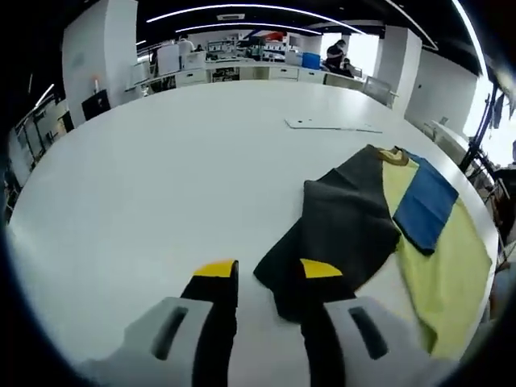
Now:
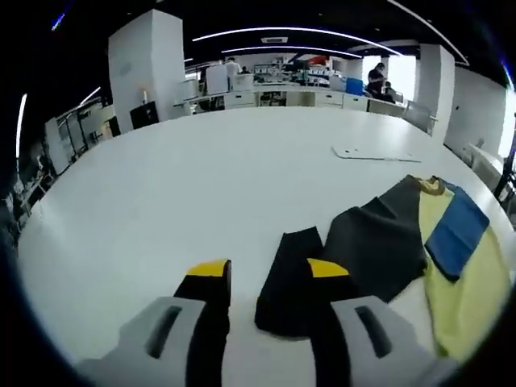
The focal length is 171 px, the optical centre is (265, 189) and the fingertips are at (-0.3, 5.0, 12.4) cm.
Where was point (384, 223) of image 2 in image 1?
[347, 196]
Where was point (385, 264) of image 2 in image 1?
[353, 242]
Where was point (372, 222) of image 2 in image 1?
[333, 196]
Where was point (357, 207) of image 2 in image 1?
[313, 181]
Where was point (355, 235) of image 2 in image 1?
[315, 212]
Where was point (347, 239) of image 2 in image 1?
[310, 216]
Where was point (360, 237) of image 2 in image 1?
[322, 212]
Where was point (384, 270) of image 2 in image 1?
[353, 248]
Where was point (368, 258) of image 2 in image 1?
[335, 235]
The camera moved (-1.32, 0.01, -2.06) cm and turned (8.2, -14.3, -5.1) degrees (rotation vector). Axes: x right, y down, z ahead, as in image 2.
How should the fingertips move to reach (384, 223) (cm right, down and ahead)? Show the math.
Match in image 1: (347, 196)
Lens distortion: too large to triangulate
Estimated depth ≈ 18.4 cm
Right of the camera ≈ 15.9 cm
Down from the camera ≈ 4.5 cm
Offset = (right, down, depth) - fingertips = (15.9, 4.5, 18.4) - (-0.3, 5.0, 12.4) = (16.2, -0.5, 6.0) cm
Is that point where the fingertips would close? no
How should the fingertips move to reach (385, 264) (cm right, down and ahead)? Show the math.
Match in image 1: (353, 242)
Lens distortion: too large to triangulate
Estimated depth ≈ 13.9 cm
Right of the camera ≈ 13.1 cm
Down from the camera ≈ 8.2 cm
Offset = (right, down, depth) - fingertips = (13.1, 8.2, 13.9) - (-0.3, 5.0, 12.4) = (13.4, 3.2, 1.5) cm
Is that point where the fingertips would close? no
